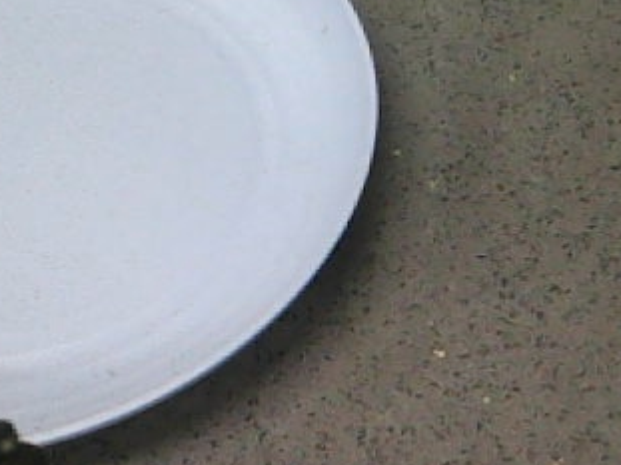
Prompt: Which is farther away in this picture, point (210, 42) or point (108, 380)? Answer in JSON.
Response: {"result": "point (210, 42)"}

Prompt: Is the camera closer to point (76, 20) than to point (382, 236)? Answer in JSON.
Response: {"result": false}

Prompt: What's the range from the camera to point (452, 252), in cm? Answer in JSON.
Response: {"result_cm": 30}

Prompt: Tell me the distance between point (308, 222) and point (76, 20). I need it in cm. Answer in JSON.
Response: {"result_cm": 12}

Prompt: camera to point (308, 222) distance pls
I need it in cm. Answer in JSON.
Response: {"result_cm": 29}

